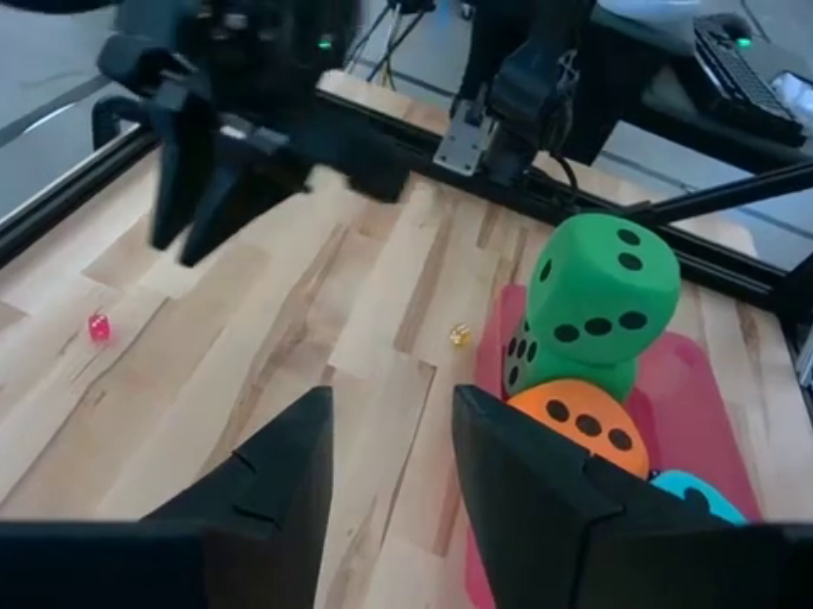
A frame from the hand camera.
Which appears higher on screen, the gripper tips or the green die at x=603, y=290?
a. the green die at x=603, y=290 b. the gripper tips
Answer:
a
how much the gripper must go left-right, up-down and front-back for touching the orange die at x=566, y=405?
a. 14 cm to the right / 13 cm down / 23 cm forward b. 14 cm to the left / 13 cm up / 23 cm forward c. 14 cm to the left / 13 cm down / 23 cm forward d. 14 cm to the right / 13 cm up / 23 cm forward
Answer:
a
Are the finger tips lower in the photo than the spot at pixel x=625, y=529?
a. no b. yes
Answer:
a
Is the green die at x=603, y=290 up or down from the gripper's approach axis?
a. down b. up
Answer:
a
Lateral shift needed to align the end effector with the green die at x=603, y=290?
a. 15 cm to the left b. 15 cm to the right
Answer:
b
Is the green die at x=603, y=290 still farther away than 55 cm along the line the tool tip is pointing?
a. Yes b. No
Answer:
b
